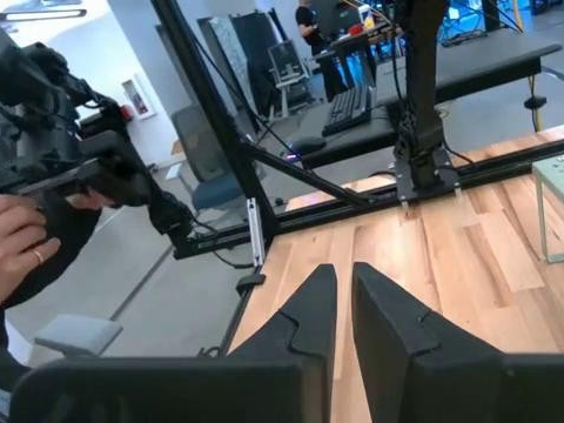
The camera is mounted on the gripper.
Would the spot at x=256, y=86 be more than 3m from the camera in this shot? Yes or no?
yes
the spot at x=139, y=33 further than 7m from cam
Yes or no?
no
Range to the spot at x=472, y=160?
~0.83m
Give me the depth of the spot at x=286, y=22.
~4.66m
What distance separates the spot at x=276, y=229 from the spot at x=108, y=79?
~4.55m
